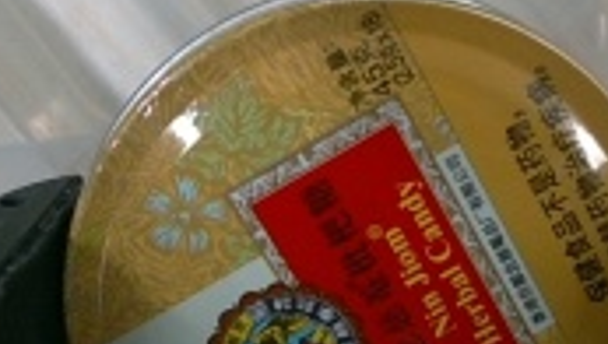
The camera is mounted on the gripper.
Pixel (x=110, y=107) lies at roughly 7.6 in from the camera.
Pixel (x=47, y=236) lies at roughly 3.1 in from the camera.
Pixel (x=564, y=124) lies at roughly 2.9 in from the camera.
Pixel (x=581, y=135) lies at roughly 2.9 in from the camera.
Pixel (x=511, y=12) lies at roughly 7.7 in from the camera.
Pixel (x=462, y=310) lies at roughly 2.9 in from the camera.
